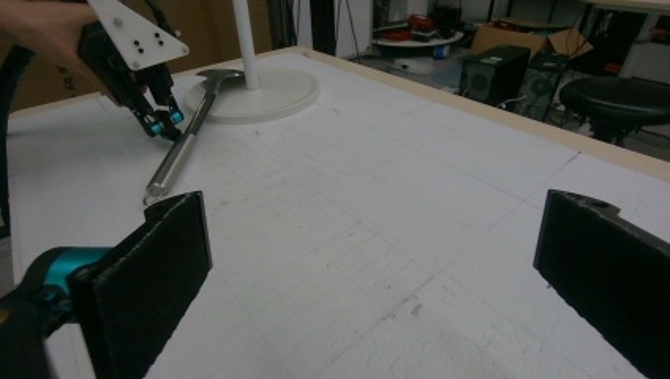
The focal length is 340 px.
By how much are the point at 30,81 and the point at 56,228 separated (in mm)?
1721

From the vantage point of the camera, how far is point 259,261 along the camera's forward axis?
0.265 meters

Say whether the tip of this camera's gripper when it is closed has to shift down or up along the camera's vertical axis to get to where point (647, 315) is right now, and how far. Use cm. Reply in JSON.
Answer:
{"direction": "down", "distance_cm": 1.7}

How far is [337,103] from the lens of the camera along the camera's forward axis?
512mm

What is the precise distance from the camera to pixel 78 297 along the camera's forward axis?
0.167 feet

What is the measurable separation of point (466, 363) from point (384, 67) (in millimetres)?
2762

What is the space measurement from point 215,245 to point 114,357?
235 millimetres

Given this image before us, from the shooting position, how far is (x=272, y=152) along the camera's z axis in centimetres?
40.0

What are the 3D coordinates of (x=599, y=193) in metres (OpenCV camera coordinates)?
(0.246, 0.004, 0.317)

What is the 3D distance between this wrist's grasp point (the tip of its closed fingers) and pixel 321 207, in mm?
204

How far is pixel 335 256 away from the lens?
10.46 inches

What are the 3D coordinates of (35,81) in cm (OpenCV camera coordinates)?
(-134.3, -48.3, 153.0)

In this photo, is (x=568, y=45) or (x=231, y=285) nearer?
(x=231, y=285)

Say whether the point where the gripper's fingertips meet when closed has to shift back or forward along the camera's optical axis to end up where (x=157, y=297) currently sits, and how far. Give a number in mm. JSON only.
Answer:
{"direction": "back", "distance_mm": 47}

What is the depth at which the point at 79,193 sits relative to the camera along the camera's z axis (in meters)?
0.348

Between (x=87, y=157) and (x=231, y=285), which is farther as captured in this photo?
(x=87, y=157)

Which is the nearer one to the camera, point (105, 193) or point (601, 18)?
point (105, 193)

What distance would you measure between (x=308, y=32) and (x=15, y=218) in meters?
2.024

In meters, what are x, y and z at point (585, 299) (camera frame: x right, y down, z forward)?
(0.057, 0.025, 0.077)

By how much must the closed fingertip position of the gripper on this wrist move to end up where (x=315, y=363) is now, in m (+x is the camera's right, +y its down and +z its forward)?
(-0.020, 0.095, 0.086)

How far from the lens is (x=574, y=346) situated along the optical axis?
20.1cm

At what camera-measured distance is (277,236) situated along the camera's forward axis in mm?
286

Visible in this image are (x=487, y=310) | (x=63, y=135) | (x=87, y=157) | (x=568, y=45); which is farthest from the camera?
(x=568, y=45)

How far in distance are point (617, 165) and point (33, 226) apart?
57.5cm

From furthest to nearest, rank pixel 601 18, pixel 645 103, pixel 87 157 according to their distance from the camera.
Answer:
1. pixel 601 18
2. pixel 645 103
3. pixel 87 157

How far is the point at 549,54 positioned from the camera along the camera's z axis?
1699 millimetres

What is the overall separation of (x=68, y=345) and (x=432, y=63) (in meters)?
2.934
